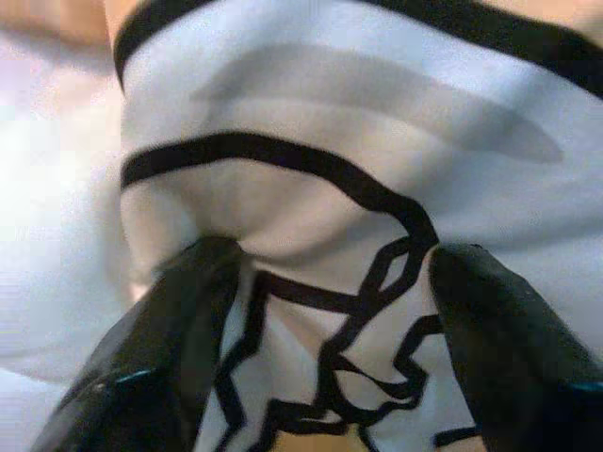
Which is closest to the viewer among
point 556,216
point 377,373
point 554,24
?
point 554,24

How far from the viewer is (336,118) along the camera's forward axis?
3.15 inches

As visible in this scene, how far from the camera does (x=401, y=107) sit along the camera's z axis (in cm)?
7.9

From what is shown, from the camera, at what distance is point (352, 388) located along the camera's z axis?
12.5 centimetres

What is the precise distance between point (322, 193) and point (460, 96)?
0.034 metres

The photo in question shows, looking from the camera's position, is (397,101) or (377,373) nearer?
(397,101)

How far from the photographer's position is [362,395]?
12.6cm

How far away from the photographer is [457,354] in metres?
0.082

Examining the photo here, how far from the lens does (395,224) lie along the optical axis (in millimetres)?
90

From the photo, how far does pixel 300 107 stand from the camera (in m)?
0.079

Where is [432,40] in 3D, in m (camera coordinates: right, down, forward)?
(0.024, -0.035, 0.072)

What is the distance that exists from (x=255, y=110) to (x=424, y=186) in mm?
43

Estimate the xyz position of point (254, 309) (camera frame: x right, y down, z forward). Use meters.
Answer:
(-0.015, 0.025, 0.114)

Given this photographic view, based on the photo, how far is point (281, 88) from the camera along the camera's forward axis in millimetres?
77

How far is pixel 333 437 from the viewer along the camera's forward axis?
0.116 metres

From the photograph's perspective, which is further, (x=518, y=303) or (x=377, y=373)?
(x=377, y=373)

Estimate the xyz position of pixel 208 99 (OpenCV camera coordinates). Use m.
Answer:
(-0.019, -0.025, 0.077)

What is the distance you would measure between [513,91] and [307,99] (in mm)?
41

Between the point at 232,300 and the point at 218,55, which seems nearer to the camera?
the point at 218,55

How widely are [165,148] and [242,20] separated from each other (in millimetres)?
32

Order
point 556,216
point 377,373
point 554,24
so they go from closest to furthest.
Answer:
point 554,24 < point 556,216 < point 377,373
